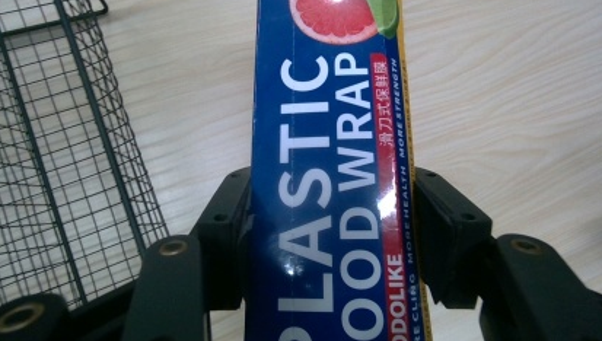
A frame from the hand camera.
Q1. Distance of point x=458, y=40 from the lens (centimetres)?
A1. About 32.5 centimetres.

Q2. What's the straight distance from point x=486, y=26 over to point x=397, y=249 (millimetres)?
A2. About 352 millimetres.

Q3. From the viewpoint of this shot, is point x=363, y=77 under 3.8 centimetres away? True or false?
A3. False.

